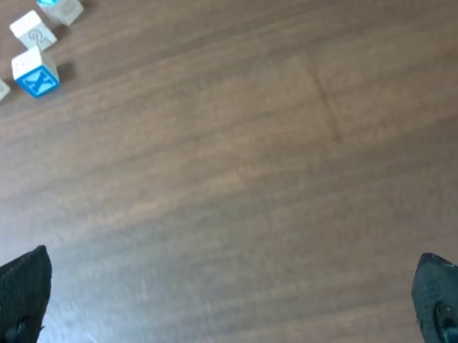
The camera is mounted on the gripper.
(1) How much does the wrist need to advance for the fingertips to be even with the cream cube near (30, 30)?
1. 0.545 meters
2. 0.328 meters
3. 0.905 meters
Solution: 2
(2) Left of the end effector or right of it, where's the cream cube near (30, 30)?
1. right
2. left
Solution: 2
